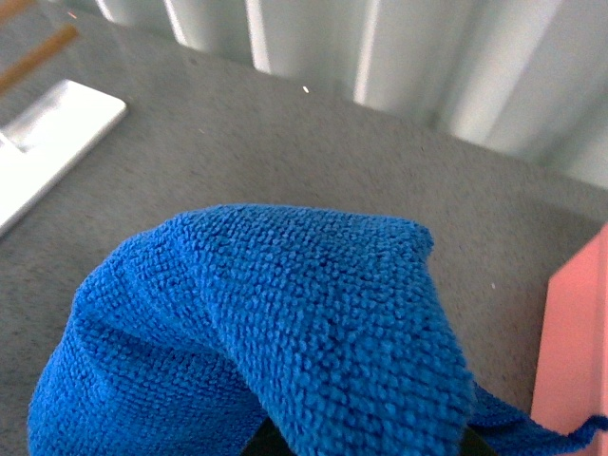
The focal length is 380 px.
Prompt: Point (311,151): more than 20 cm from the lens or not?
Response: Yes

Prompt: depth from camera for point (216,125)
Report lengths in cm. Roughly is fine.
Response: Approximately 43 cm

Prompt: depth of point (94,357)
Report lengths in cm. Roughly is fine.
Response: Approximately 9 cm

